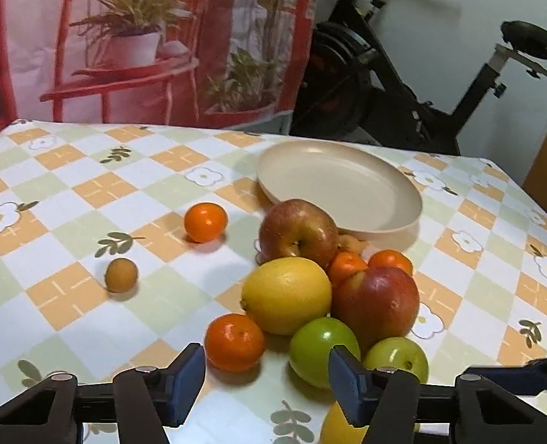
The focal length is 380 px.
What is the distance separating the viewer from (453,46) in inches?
51.89

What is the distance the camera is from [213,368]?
0.805ft

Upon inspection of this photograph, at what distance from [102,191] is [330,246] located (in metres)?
0.252

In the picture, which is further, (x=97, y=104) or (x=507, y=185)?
(x=97, y=104)

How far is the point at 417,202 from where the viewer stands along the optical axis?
1.413 ft

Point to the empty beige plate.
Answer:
(381, 223)

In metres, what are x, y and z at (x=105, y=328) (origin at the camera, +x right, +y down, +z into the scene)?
(-0.125, 0.077, 0.257)

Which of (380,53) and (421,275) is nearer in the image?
(421,275)

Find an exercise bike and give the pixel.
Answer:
(422,121)

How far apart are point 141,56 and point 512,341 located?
94.9 cm

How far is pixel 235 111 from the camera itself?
4.098ft

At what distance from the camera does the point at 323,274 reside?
0.273m

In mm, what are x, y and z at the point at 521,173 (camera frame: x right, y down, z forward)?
(1024, -226, 1341)

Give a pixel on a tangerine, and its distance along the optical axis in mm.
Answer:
(235, 342), 230 mm

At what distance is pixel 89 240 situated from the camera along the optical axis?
0.328 metres

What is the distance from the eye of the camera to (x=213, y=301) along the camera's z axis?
0.970 ft

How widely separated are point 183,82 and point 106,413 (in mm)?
1052

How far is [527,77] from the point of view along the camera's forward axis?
1175 millimetres

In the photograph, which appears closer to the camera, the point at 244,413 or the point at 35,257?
the point at 244,413

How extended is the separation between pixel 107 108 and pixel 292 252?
76.9cm
